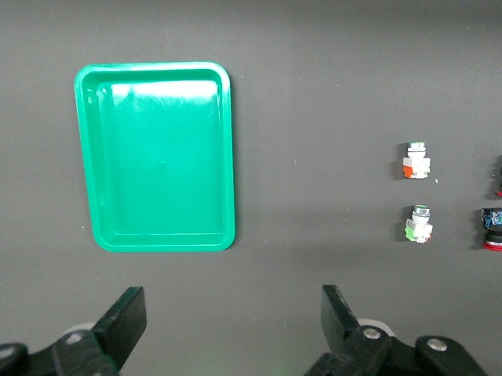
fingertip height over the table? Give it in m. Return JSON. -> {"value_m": 0.406}
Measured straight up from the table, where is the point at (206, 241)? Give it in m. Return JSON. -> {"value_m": 0.021}
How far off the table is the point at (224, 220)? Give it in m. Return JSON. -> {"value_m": 0.016}
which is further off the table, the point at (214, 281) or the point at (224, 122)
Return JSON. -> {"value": "point at (224, 122)"}
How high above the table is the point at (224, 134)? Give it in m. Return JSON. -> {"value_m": 0.028}
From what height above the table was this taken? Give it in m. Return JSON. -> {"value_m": 0.555}
